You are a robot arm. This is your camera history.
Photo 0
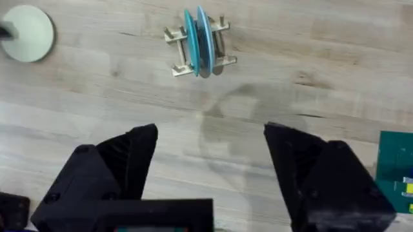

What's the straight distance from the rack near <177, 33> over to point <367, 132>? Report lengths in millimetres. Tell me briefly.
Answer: ~420 mm
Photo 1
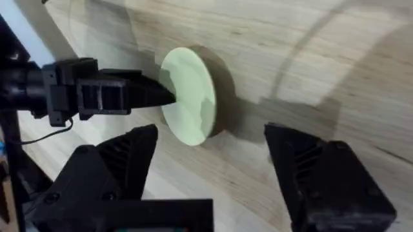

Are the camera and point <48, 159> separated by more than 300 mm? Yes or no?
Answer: yes
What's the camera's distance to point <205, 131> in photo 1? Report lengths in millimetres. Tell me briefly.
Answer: Depth: 266 mm.
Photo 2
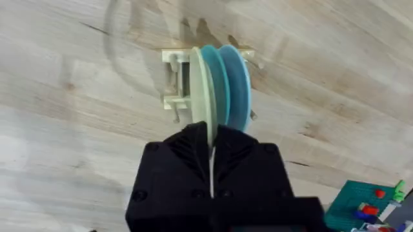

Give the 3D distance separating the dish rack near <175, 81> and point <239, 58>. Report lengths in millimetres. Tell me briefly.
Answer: approx 120 mm
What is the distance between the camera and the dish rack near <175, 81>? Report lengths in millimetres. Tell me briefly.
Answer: About 335 mm from the camera.
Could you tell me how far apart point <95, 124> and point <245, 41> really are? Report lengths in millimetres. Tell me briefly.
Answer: ~245 mm
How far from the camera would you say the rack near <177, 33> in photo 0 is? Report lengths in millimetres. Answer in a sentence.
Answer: I'd say 459 mm.
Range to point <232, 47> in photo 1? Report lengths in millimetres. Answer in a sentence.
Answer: I'd say 248 mm.
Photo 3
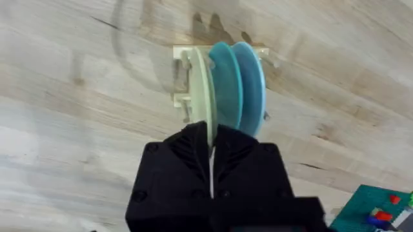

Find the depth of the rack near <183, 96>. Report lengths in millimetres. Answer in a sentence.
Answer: That's 325 mm.
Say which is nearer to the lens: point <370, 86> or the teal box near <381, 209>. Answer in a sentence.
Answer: Point <370, 86> is in front.
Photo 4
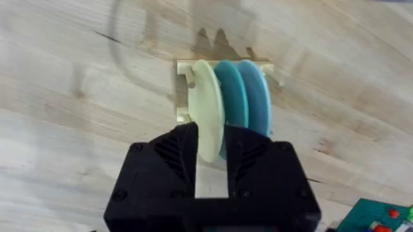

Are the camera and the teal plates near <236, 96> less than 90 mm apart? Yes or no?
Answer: no
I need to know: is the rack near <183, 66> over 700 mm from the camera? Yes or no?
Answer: no
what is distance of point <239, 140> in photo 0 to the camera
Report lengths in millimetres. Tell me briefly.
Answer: Maybe 480 mm.
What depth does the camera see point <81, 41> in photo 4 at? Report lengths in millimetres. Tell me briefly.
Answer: 274 mm or so.
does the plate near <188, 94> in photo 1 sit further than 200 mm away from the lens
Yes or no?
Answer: yes
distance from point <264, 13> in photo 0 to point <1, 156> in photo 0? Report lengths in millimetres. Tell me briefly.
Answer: Roughly 630 mm.
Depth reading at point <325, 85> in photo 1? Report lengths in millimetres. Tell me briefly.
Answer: Close to 206 mm.
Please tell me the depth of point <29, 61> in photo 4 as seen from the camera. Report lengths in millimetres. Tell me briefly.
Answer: 275 mm from the camera.
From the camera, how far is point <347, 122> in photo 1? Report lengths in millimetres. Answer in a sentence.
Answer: Point <347, 122> in photo 1 sits about 203 mm away.
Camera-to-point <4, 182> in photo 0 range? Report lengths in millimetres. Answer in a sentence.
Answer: The camera is 511 mm from point <4, 182> in photo 0.
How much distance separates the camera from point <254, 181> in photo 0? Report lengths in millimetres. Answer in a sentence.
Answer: It's roughly 483 mm from the lens.
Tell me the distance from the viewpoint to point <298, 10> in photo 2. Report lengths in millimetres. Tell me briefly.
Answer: Estimated at 327 mm.
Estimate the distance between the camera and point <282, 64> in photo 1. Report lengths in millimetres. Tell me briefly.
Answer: 222 mm from the camera.
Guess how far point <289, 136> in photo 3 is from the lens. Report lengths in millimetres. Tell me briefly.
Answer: Maybe 399 mm.
